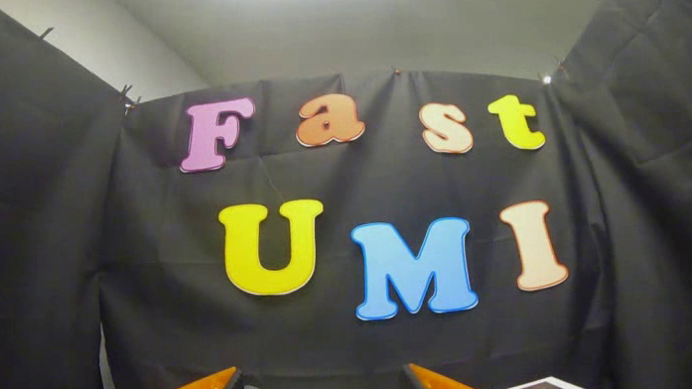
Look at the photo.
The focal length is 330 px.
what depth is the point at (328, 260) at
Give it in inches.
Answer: Close to 36.2 inches.
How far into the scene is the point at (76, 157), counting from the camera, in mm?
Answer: It's roughly 870 millimeters from the lens.
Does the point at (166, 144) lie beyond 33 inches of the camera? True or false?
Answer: true
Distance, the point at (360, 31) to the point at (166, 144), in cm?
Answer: I get 179.0 centimeters.
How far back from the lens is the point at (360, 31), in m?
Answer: Depth: 2.177 meters.
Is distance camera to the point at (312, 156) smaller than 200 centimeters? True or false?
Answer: true
